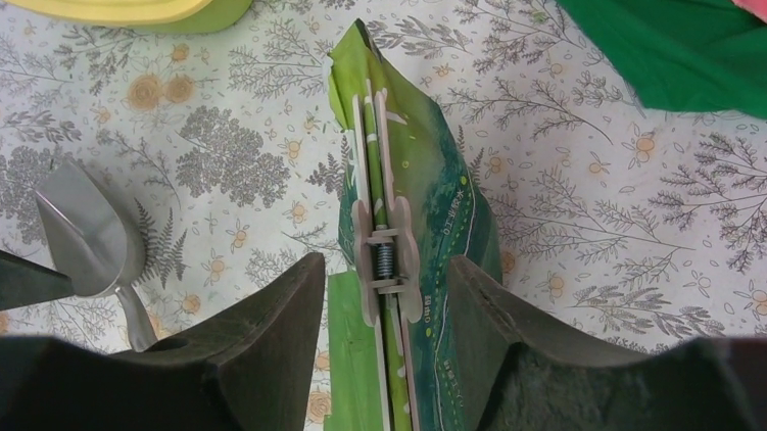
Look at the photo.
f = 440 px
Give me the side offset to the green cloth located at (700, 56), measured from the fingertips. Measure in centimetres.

right 22.9 centimeters

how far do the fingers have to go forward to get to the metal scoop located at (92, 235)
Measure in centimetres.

17.1 centimeters

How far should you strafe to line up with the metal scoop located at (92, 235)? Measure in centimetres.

left 28.8 centimeters

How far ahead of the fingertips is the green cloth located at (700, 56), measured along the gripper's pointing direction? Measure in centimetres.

20.8 centimeters

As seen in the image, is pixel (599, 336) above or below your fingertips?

below

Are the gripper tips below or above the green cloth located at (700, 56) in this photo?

below

